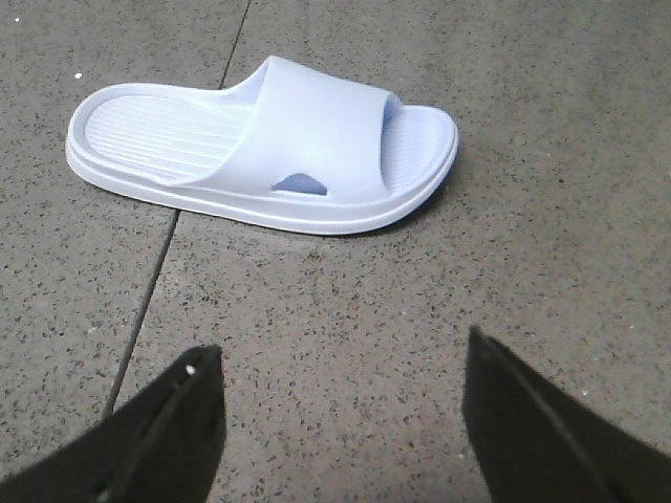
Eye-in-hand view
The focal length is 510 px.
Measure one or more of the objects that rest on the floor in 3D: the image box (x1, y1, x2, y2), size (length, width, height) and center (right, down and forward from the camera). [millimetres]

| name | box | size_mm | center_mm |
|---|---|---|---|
| white slide sandal | [66, 57, 458, 235] | [230, 95, 59] | [-45, -68, 310] |

